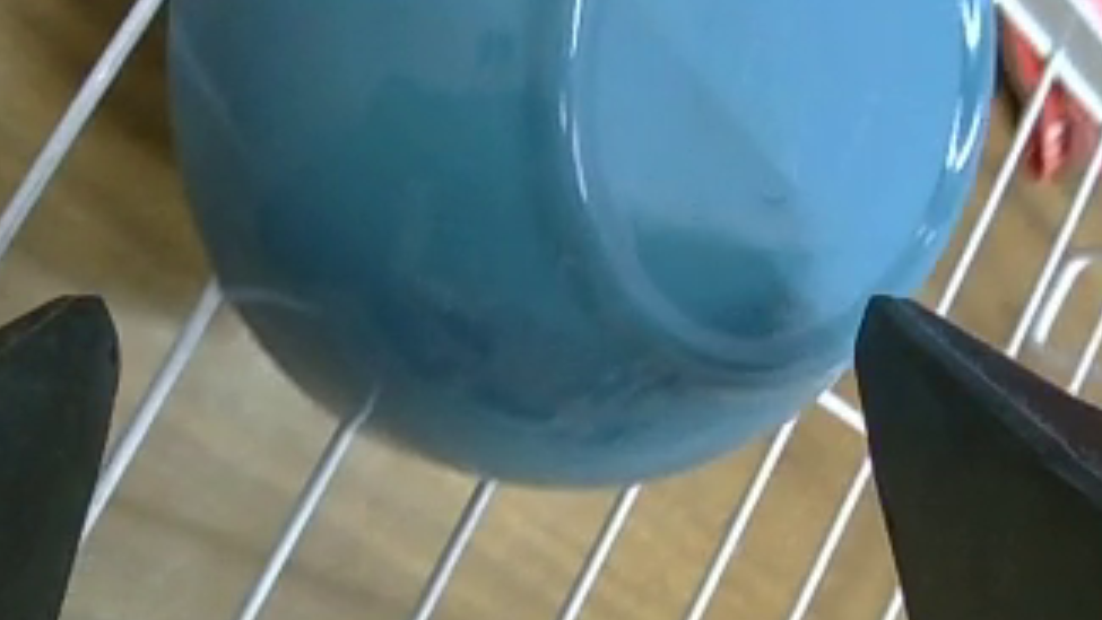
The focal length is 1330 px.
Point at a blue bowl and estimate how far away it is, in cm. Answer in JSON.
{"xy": [584, 35], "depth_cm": 13.2}
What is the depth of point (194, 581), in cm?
21.3
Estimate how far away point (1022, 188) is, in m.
0.341
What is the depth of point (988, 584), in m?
0.108
